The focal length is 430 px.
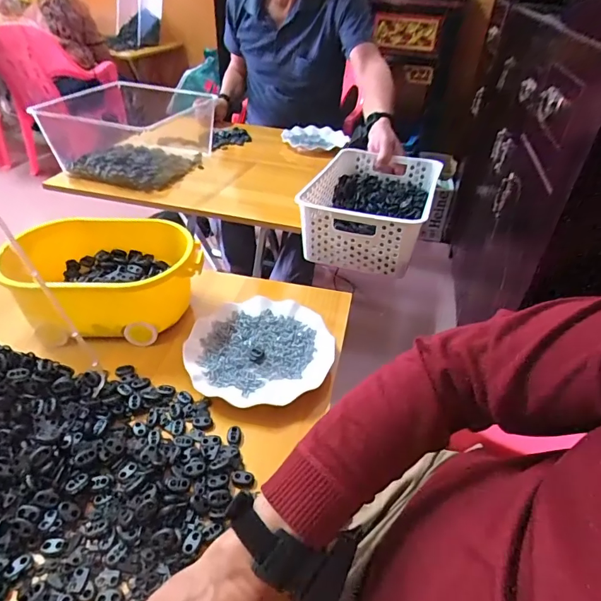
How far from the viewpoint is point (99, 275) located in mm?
599

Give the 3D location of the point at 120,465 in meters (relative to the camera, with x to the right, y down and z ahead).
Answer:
(-0.178, 0.163, 0.422)

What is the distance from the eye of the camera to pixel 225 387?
0.49 metres

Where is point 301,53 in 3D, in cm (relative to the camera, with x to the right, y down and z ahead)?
(0.3, -74.9, 129.4)

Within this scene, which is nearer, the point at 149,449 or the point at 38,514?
the point at 38,514

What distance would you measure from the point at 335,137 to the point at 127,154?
590 mm

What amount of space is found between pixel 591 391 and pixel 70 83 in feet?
7.88

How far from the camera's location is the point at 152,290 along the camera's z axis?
52.0 centimetres

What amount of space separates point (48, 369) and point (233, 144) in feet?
2.98

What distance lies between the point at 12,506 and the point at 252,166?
0.90 meters

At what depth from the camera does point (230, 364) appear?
1.725 feet

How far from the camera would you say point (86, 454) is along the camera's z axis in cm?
41.6

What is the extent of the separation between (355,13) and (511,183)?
2.542ft

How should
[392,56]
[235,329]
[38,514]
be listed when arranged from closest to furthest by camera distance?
[38,514]
[235,329]
[392,56]

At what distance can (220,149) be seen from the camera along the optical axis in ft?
3.84

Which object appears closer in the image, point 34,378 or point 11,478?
point 11,478

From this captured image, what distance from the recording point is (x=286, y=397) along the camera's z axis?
0.48 metres

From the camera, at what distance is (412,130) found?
6.113 feet

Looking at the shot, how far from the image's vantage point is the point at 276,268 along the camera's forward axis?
1.29 metres

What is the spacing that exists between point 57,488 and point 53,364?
139 mm

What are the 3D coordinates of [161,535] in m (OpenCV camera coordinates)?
(-0.118, 0.199, 0.362)

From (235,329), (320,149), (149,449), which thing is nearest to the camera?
(149,449)

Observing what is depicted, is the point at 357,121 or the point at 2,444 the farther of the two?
the point at 357,121
